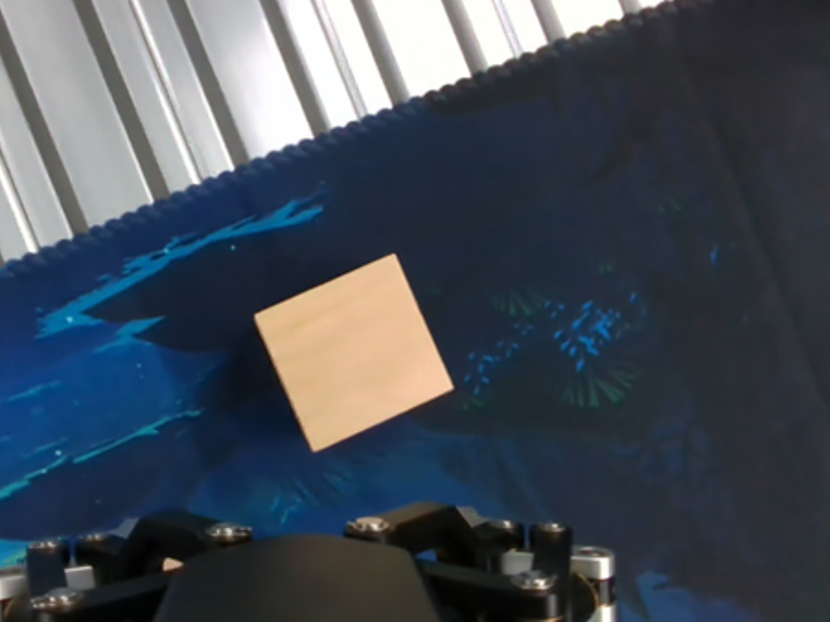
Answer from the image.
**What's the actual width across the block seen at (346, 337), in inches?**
2.4 inches

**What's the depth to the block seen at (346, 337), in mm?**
326 millimeters

